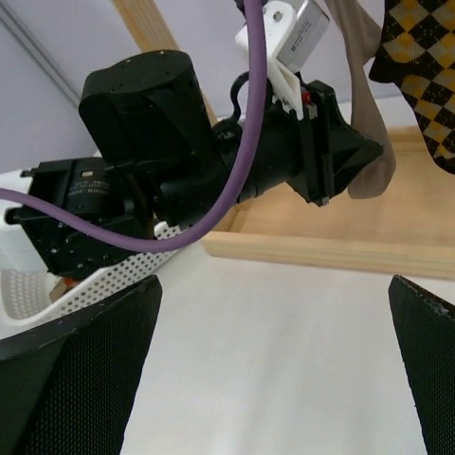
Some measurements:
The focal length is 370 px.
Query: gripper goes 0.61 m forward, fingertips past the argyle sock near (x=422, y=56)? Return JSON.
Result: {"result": true}
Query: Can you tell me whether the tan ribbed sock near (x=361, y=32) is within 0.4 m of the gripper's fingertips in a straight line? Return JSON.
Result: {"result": true}
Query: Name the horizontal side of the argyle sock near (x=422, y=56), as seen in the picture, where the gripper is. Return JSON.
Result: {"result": "left"}
